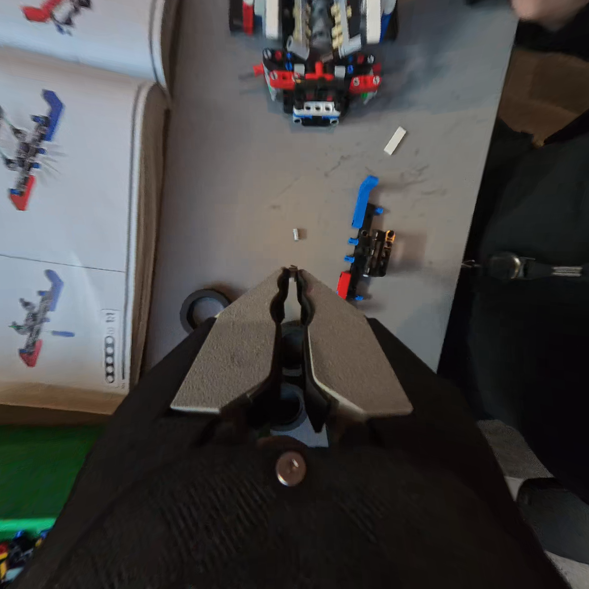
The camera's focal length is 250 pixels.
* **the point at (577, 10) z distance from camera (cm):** 20.8
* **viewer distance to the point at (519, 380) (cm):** 24.0
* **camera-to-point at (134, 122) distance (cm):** 16.8
